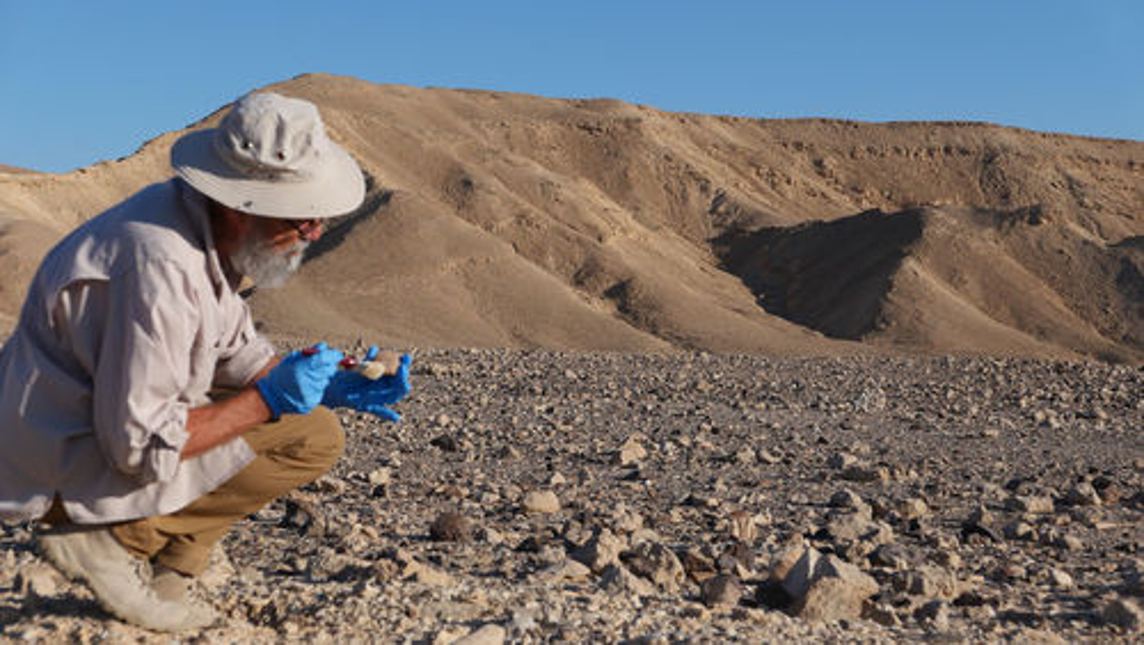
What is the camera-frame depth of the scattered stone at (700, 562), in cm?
487.9
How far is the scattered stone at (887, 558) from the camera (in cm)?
517.2
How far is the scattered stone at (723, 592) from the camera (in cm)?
431.6
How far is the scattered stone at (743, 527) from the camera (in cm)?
579.3
